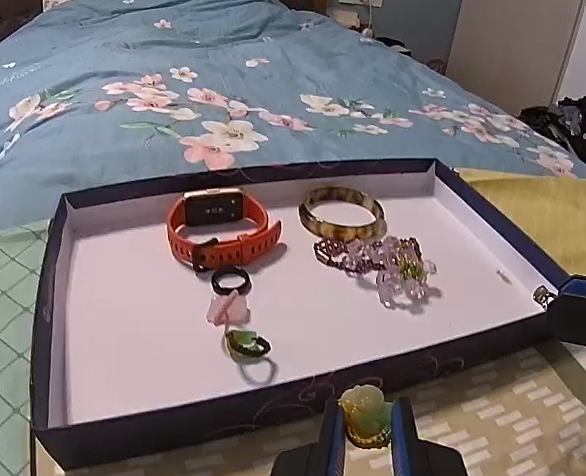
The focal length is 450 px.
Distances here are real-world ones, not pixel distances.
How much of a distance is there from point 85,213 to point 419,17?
2.603m

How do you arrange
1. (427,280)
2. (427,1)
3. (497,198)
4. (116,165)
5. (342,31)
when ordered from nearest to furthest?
1. (427,280)
2. (497,198)
3. (116,165)
4. (342,31)
5. (427,1)

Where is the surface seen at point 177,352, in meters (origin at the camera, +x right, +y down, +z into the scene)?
(-0.060, 0.056, 0.215)

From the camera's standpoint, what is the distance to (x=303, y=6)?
205.6cm

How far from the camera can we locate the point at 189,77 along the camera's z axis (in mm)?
865

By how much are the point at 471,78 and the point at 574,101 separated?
94.6cm

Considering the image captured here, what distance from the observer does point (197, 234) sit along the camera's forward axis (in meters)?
0.298

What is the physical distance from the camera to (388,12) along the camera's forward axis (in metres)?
2.313

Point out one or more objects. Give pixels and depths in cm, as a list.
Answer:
- small green-and-yellow jade-like pendant (366, 416): 11.9 cm

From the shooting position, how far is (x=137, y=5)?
5.308 ft

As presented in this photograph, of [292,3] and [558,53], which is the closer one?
[558,53]

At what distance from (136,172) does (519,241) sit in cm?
40.6

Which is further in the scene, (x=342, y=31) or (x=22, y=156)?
(x=342, y=31)

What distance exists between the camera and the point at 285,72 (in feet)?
3.493

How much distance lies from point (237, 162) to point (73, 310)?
33.6 cm

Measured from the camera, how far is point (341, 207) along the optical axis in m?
0.341

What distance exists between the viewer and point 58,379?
188 millimetres

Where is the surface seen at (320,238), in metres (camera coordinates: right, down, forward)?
(0.019, 0.000, 0.306)
